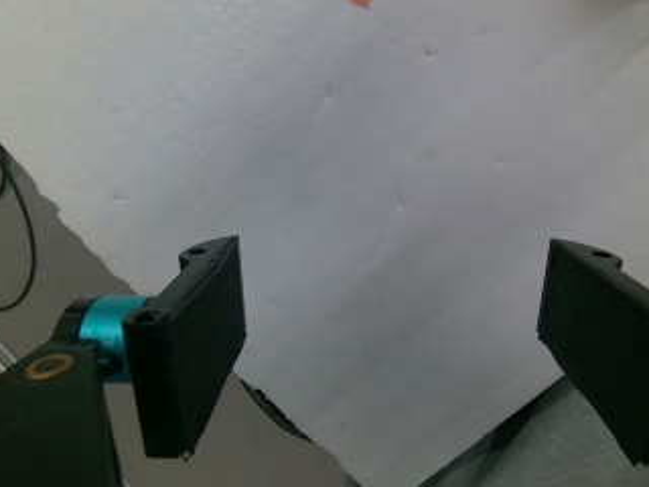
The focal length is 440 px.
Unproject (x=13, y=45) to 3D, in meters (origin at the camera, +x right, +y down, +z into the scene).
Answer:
(-0.116, -0.074, 0.170)

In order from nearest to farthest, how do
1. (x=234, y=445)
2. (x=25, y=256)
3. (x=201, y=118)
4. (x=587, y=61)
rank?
(x=587, y=61)
(x=201, y=118)
(x=234, y=445)
(x=25, y=256)

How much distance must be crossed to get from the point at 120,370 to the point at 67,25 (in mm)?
146

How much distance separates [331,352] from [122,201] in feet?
0.318

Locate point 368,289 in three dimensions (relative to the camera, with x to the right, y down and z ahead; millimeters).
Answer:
(16, 16, 158)

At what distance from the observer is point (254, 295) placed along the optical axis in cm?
16.6

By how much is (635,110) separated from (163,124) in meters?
0.161

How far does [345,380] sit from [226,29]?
0.133 m

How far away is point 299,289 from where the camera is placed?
0.533ft

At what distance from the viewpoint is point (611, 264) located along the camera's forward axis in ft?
0.275

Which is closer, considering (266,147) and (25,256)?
(266,147)

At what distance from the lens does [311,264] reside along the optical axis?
0.526 feet

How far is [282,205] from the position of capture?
6.26 inches

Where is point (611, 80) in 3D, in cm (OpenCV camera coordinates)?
(9.2, -5.2, 13.5)

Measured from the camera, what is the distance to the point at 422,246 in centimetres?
15.2

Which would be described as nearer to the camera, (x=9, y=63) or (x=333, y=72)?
(x=333, y=72)

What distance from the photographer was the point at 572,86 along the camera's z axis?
137mm

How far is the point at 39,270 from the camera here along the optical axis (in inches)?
36.36

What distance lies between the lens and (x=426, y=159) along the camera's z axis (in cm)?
14.8

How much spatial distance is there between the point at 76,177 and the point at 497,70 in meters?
0.158

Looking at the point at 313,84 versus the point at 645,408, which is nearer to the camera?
the point at 645,408

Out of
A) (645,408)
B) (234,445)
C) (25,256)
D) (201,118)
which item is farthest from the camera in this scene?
(25,256)

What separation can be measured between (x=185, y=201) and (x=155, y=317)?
0.331ft
